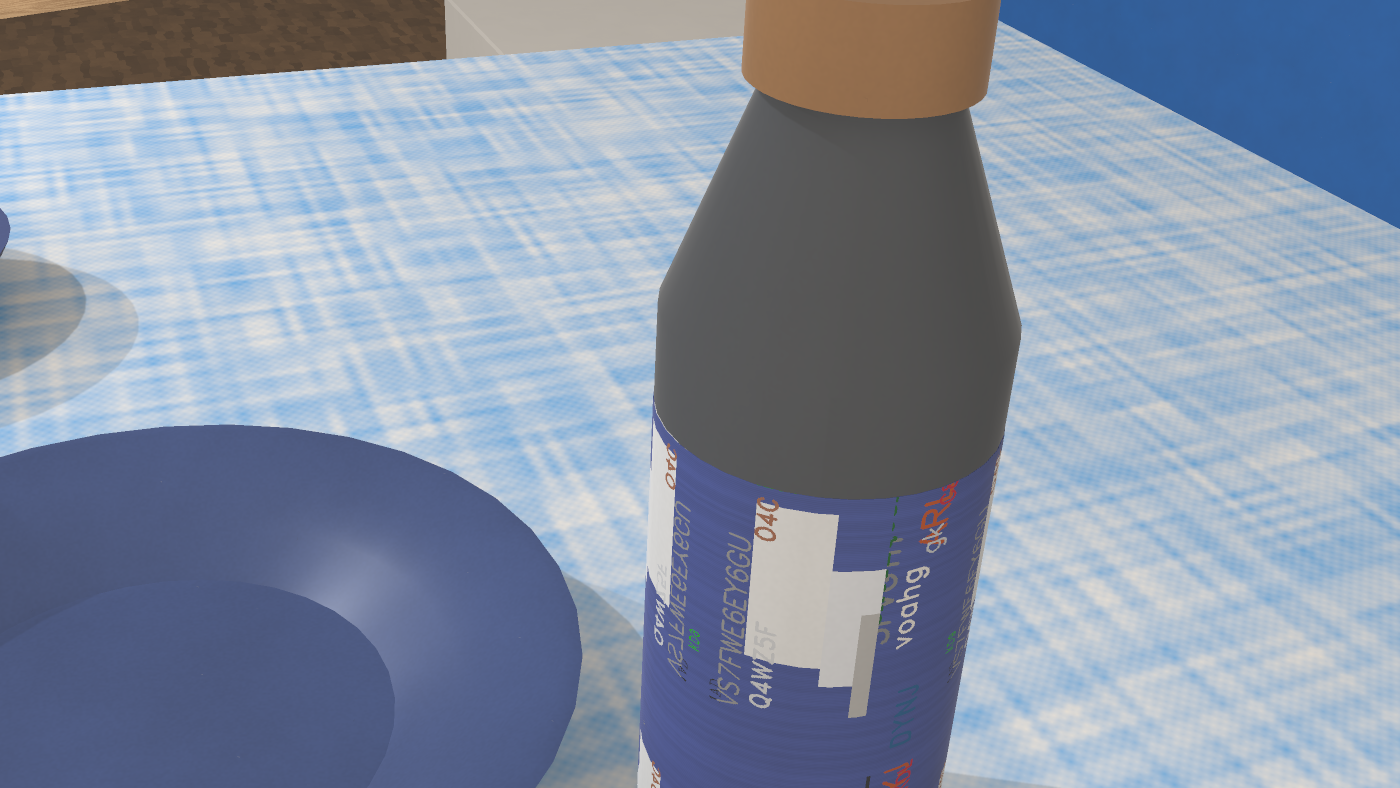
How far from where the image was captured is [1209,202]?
1.664 feet

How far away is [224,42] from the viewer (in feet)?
11.575

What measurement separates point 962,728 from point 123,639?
0.515 ft

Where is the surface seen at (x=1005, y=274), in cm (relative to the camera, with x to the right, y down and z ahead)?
(3.9, -1.5, 19.1)

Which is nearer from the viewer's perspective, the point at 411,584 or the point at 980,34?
the point at 980,34

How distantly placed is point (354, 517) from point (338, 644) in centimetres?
3.0

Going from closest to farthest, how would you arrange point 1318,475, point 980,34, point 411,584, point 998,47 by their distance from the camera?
point 980,34 → point 411,584 → point 1318,475 → point 998,47

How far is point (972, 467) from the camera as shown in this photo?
0.632ft

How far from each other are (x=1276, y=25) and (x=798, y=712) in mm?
2388

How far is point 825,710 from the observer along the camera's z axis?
0.668 ft

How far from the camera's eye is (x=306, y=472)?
0.312 m

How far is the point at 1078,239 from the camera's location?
1.559 ft

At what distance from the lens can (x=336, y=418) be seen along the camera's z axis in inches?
14.21

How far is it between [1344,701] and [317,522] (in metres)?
0.204

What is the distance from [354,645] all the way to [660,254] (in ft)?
0.641

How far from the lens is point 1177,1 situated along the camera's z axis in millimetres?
2455

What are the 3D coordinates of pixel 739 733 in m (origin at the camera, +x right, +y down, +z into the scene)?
(0.005, 0.047, 0.209)

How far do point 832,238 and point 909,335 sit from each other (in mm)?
15

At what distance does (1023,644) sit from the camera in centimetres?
30.1

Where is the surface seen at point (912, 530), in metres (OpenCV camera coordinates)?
(0.027, 0.017, 0.191)

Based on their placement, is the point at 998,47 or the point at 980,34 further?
the point at 998,47

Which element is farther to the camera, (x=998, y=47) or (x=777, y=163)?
(x=998, y=47)

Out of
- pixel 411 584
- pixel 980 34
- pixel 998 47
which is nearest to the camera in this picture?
pixel 980 34
